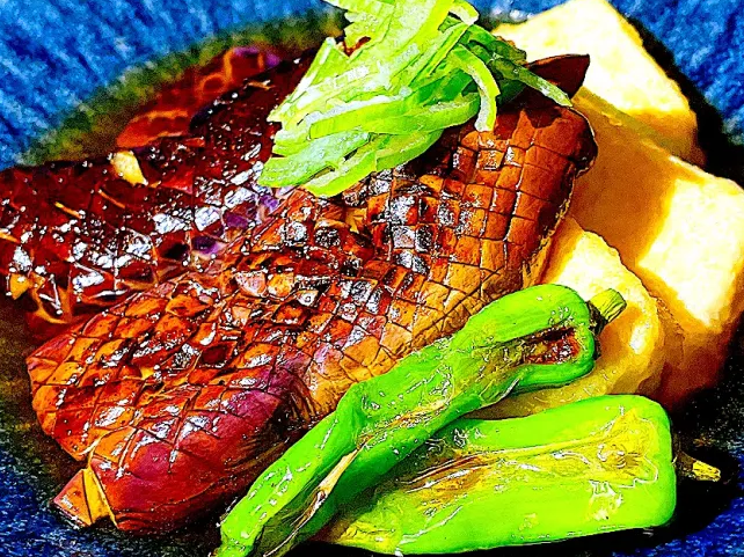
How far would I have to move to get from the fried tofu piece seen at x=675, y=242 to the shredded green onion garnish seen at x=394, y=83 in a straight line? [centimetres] 5.9 cm.
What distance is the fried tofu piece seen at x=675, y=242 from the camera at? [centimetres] 29.1 cm.
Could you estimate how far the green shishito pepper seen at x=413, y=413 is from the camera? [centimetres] 26.1 cm.
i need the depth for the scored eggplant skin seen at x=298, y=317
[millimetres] 263 mm.
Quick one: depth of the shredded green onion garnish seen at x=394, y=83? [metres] 0.271 m.
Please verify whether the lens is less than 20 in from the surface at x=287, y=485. Yes.
